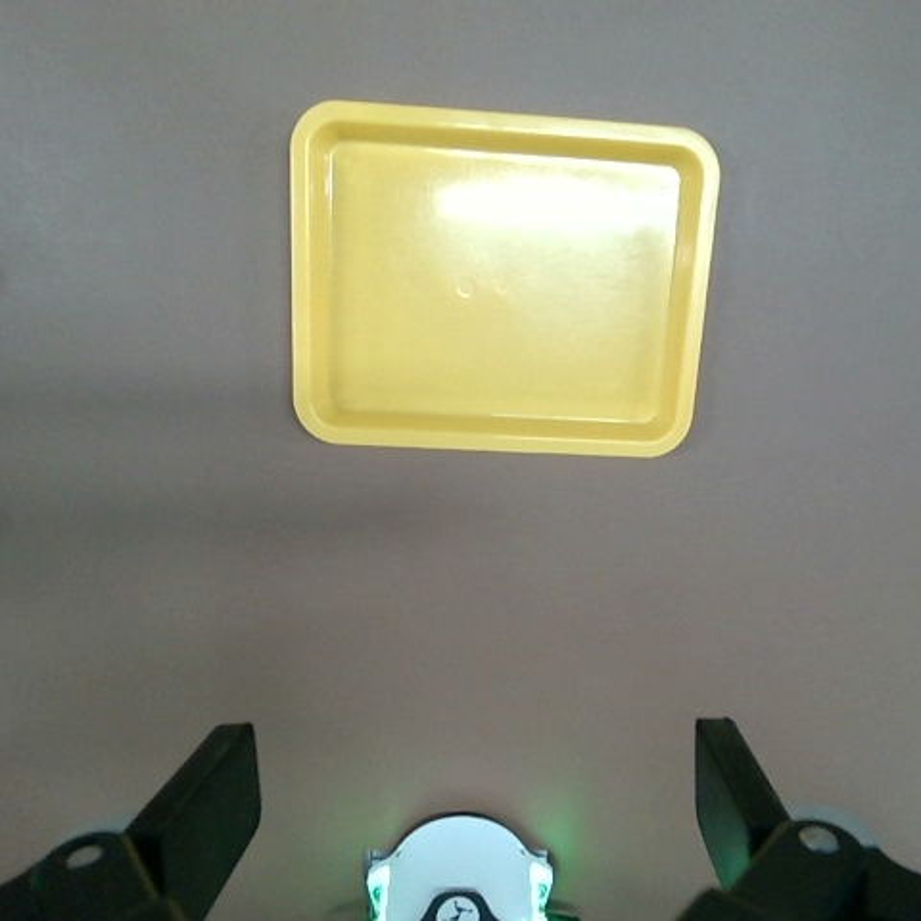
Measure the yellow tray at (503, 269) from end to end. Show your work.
Actual size ≈ 33.1 cm
Edges: (294, 268), (704, 298)
Apparent size = √((704 − 294)² + (298 − 268)²) = 411 px
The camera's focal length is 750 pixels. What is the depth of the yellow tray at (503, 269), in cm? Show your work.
Distance = focal length × actual size ÷ apparent size = 750 × 33.1 ÷ 411 = 60.4 cm
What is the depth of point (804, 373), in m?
0.65
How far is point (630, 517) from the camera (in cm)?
67.6
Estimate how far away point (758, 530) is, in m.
0.69
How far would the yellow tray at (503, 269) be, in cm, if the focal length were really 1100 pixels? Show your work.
Distance = focal length × actual size ÷ apparent size = 1100 × 33.1 ÷ 411 = 88.6 cm
